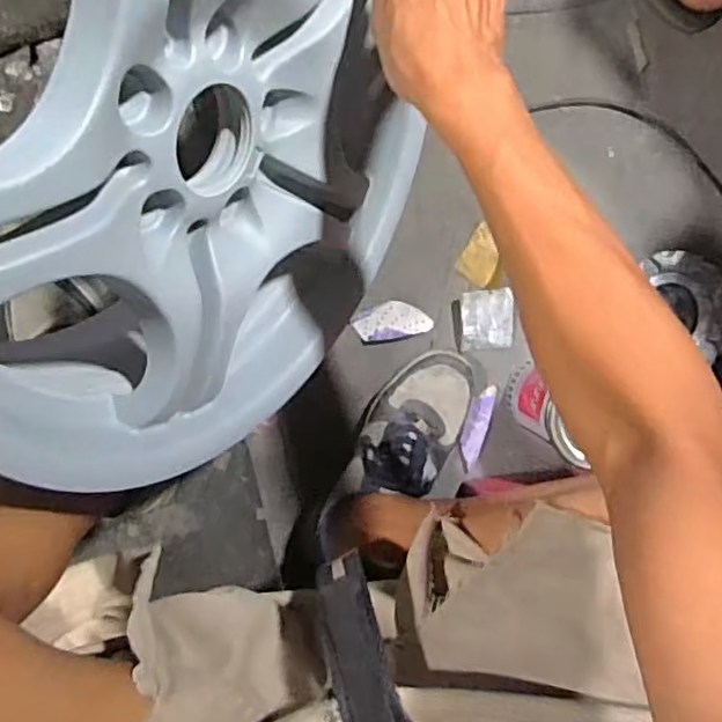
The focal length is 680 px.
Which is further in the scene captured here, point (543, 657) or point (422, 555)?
point (422, 555)

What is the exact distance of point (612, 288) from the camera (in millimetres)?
346

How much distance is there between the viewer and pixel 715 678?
0.806ft

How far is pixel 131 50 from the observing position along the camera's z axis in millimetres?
334

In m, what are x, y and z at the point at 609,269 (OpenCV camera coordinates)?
(0.128, -0.048, 0.349)

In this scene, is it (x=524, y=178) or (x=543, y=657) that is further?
(x=543, y=657)

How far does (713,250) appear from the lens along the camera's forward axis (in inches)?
30.15

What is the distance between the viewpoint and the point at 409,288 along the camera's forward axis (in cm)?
74.3

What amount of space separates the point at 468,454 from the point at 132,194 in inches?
19.41

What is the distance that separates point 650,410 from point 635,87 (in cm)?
53.9

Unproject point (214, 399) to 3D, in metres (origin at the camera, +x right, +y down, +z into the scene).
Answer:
(-0.117, 0.031, 0.539)

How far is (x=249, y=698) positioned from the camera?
47.1 cm

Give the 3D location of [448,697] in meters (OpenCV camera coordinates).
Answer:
(0.056, 0.215, 0.431)

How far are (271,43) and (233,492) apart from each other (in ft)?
1.524

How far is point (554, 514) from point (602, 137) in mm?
456

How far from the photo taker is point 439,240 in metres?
0.730

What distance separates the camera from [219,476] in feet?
2.390

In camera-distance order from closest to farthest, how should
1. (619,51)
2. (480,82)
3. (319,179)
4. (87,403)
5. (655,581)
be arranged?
(655,581), (480,82), (87,403), (319,179), (619,51)

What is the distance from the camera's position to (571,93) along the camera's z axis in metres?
0.726

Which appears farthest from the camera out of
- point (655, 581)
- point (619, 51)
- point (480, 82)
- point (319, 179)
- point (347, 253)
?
point (619, 51)

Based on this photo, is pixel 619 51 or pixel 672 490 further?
pixel 619 51

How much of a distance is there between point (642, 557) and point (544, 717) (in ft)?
0.639

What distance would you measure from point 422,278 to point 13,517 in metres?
0.477
